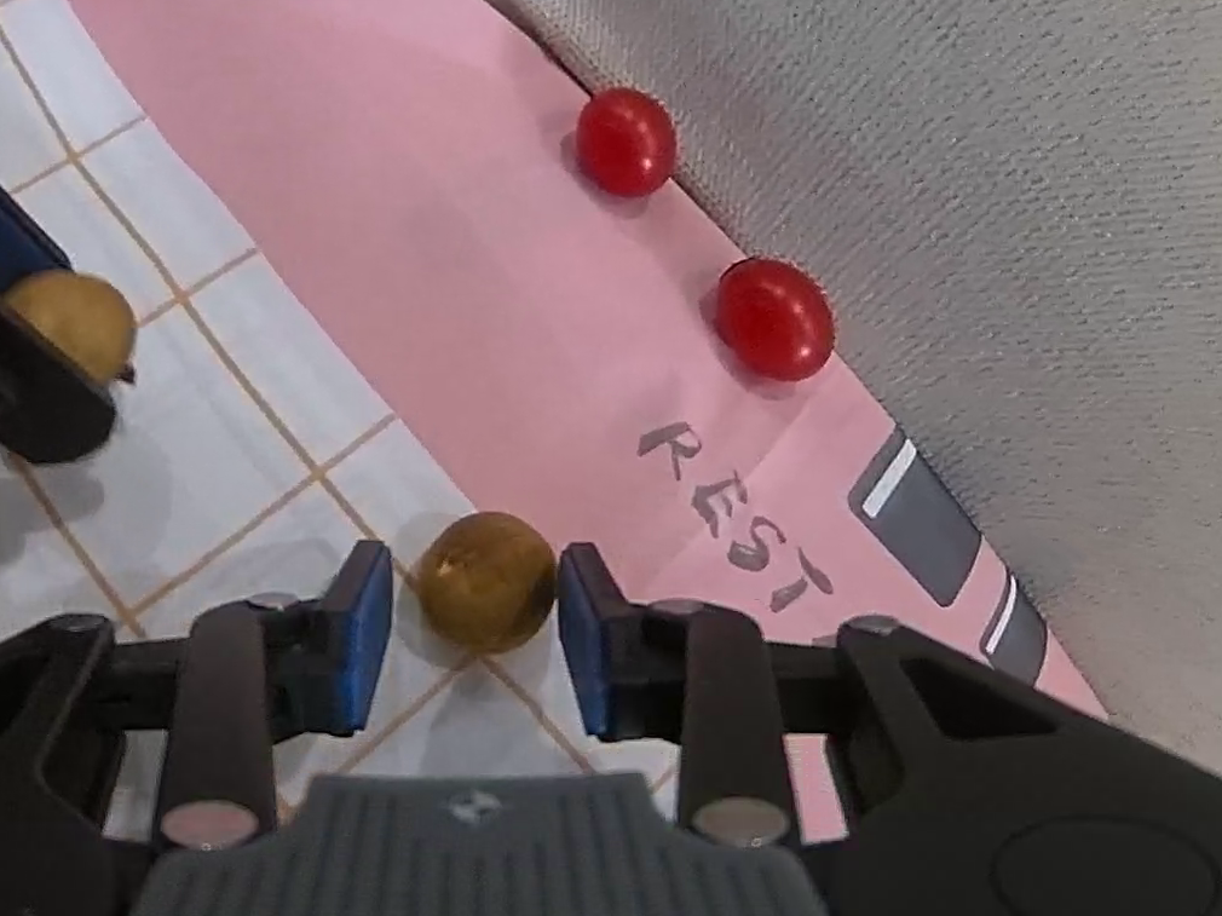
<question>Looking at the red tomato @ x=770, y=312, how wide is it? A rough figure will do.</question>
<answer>3 centimetres</answer>
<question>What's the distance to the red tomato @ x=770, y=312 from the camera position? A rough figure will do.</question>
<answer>22 centimetres</answer>
